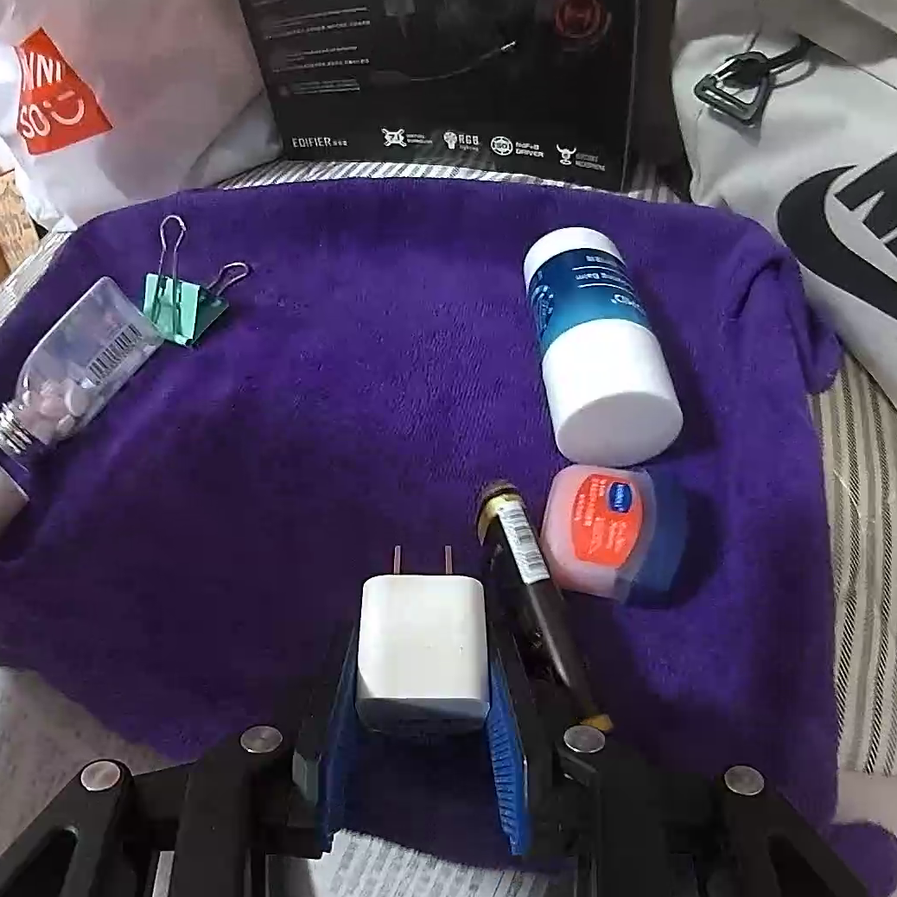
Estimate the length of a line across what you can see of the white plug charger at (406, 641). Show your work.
Real span ≈ 2.6 cm
Endpoints: (359, 641), (486, 641)
Span in pixels = 486 − 359 = 127 px
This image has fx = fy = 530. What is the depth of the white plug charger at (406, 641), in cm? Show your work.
Depth = focal length × real span / span in pixels = 530 × 2.6 / 127 = 10.9 cm
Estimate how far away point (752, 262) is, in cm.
14.0
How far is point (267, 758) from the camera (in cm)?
7.0
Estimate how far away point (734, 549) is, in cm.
12.7
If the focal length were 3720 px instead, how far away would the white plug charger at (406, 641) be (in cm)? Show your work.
Depth = focal length × real span / span in pixels = 3720 × 2.6 / 127 = 76.2 cm
